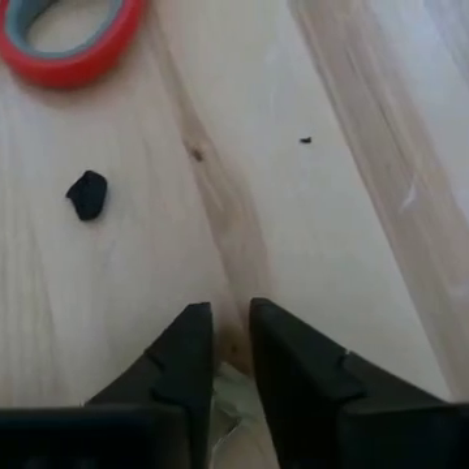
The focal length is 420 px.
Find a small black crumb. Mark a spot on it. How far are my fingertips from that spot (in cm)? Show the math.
Where the fingertips would meet: at (227, 313), depth ≈ 11.0 cm
Small black crumb: at (87, 196), depth ≈ 10.4 cm
Forward = object depth - fingertip depth = 10.4 - 11.0 = -0.6 cm
Right of the fingertips ≈ -3.5 cm
Down from the fingertips ≈ -3.0 cm
Straight-line distance = √(forward² + right² + down²) = √((-0.6)² + (-3.5)² + (-3.0)²) = 4.6 cm
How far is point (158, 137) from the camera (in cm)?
11.0
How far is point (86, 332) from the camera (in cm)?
9.9
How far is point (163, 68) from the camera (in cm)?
11.5
